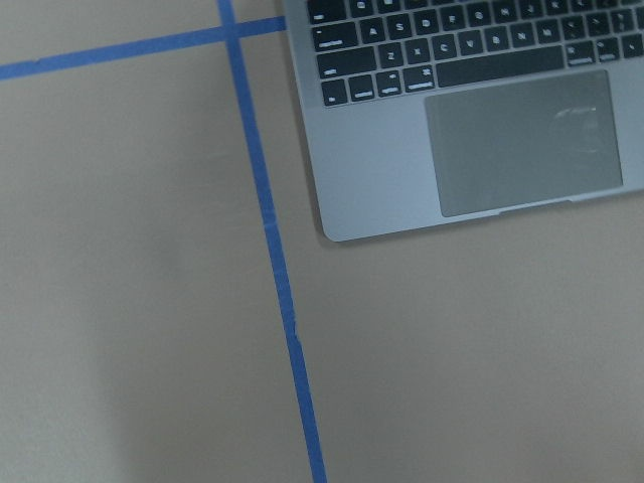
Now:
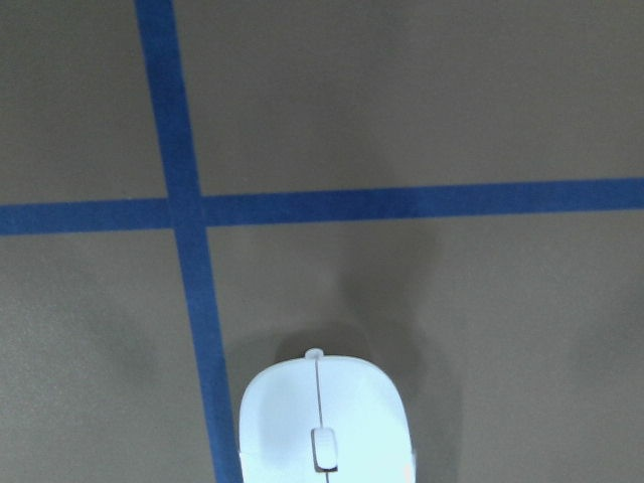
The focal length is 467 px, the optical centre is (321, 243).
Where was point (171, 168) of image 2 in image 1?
out of view
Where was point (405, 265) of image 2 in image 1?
out of view
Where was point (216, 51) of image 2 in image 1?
out of view
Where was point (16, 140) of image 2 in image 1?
out of view
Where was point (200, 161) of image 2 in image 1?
out of view
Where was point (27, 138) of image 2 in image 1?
out of view
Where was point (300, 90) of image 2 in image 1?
out of view
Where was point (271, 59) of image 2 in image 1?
out of view
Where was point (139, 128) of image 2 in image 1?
out of view
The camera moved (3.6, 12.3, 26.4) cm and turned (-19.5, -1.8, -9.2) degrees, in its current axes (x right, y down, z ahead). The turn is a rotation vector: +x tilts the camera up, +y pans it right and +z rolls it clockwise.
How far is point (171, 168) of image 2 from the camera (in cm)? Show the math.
In image 1: out of view, so can't triangulate
Estimated depth ≈ 13.5 cm
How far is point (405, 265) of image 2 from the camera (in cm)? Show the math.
In image 1: out of view, so can't triangulate
Estimated depth ≈ 14.6 cm
